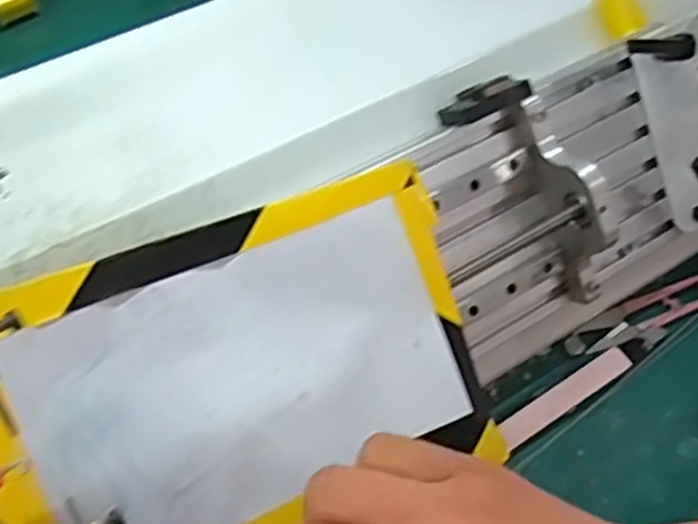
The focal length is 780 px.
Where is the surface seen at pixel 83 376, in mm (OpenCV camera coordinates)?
(-105, 45, 315)

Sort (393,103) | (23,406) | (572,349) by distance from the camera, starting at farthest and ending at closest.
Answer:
(572,349) → (393,103) → (23,406)

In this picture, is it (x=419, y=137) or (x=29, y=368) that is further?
(x=419, y=137)

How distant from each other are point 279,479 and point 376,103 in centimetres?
18.9

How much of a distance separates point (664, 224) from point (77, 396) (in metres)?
0.34

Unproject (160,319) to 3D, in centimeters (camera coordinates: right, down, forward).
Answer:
(-7.8, 2.4, 32.6)

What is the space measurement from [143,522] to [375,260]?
144 mm

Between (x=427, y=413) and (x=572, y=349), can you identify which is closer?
(x=427, y=413)

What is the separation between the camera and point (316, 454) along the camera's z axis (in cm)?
33.5

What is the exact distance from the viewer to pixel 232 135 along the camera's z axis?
1.243ft

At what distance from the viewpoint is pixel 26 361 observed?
30.9 cm

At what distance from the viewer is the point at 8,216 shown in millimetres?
356

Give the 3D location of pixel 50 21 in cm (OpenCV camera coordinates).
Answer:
(-23.9, -19.3, 64.1)

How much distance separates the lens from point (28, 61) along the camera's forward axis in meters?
0.63

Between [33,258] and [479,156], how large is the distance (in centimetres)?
22.5

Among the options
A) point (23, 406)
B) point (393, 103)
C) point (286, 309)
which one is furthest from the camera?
point (393, 103)

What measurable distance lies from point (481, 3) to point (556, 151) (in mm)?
107

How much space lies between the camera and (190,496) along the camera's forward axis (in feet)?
1.06

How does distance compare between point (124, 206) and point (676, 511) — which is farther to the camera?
point (676, 511)

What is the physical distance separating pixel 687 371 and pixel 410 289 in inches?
8.29

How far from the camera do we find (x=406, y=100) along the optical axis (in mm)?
402

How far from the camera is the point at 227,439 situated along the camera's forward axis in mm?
328

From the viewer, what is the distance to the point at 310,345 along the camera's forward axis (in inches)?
13.45
